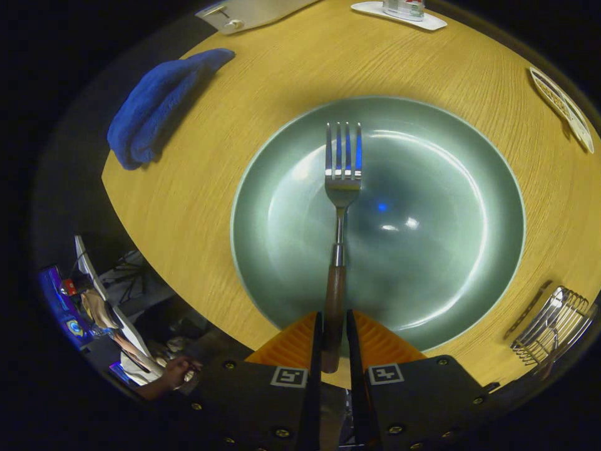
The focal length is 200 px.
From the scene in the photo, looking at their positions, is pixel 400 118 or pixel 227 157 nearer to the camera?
pixel 400 118

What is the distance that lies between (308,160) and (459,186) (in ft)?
0.36

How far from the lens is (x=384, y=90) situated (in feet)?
0.41

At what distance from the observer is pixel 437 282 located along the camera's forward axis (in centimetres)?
12.0

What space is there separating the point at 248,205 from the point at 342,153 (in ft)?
0.24

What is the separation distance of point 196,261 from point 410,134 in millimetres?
227

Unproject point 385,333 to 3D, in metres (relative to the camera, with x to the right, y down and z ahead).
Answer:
(0.047, 0.071, 0.095)

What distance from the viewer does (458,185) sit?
109mm

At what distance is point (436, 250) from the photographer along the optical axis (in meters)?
0.12

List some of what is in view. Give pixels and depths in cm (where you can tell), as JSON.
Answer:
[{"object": "wire cutlery holder", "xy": [551, 326]}, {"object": "glass", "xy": [400, 12]}, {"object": "green plate", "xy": [467, 187], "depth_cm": 10.7}, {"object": "fork", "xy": [340, 206], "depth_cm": 12.7}, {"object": "blue cloth", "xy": [156, 106]}, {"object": "wooden table", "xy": [191, 200], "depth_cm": 18.4}]

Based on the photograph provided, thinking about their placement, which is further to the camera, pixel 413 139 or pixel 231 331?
pixel 231 331

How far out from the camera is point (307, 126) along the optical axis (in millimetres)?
122

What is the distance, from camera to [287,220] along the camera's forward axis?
0.476 feet

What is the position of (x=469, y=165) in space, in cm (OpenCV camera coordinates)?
(11.5, -5.1, 10.1)

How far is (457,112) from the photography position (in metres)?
0.11

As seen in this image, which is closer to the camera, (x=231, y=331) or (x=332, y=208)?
(x=332, y=208)

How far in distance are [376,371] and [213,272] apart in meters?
0.17

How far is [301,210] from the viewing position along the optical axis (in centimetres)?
14.2
